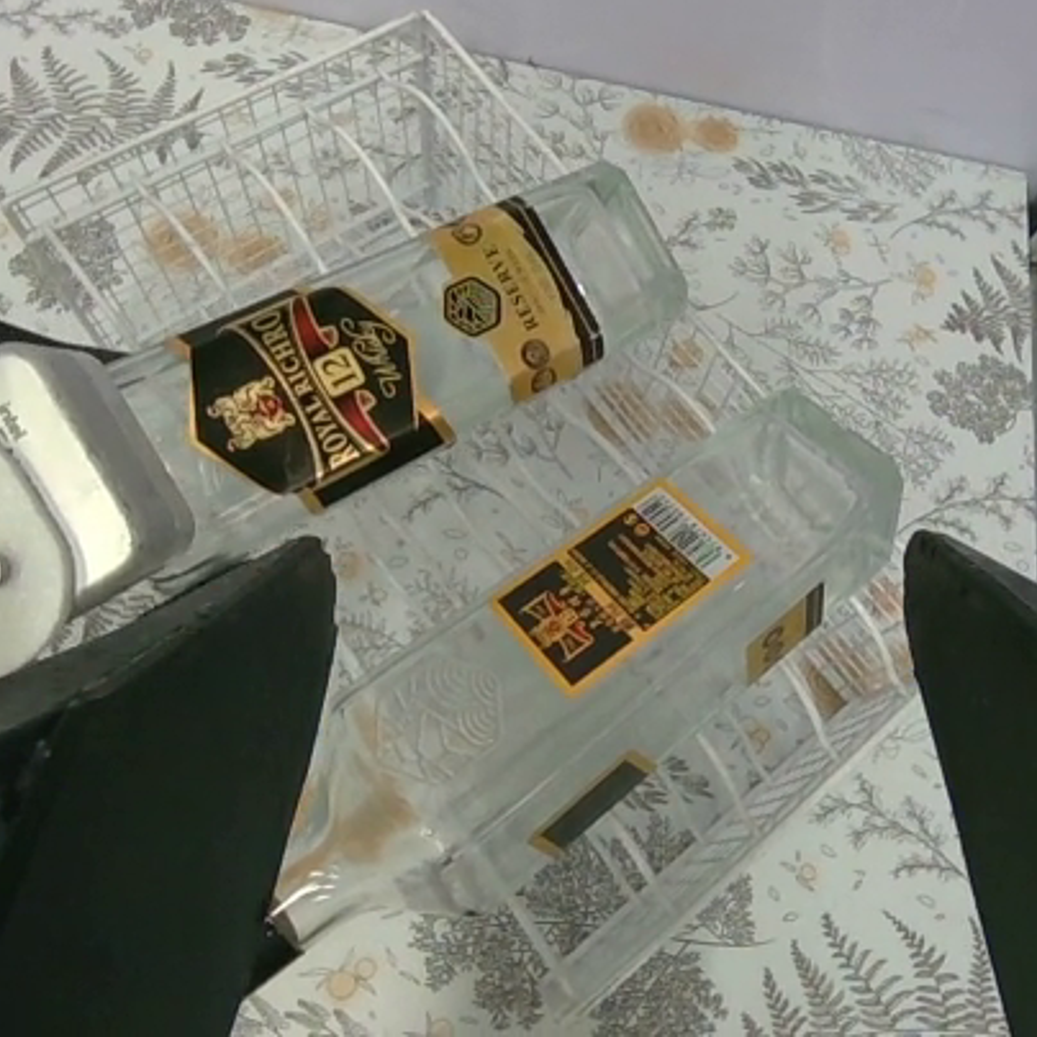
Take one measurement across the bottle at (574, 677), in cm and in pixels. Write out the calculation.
True size ≈ 7.6 cm
Endpoints: (506, 583), (646, 776)
Apparent size = √((646 - 506)² + (776 - 583)²) = 238 px
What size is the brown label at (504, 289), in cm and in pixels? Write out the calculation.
True size ≈ 5.8 cm
Endpoints: (465, 220), (555, 381)
Apparent size = √((555 - 465)² + (381 - 220)²) = 184 px
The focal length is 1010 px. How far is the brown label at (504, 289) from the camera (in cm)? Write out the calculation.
Depth = focal length · true size / apparent size = 1010 · 5.8 / 184 = 31.8 cm
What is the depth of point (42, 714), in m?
0.082
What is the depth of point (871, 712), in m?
0.504
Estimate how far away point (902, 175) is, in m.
0.655
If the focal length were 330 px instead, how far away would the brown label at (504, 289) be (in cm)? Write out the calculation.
Depth = focal length · true size / apparent size = 330 · 5.8 / 184 = 10.4 cm
